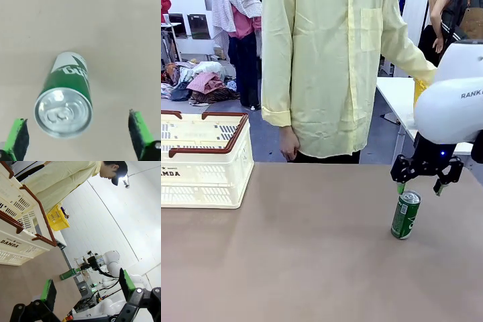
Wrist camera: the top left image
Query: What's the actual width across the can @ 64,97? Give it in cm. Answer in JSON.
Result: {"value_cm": 4.4}
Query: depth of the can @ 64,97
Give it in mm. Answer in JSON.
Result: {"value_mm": 160}
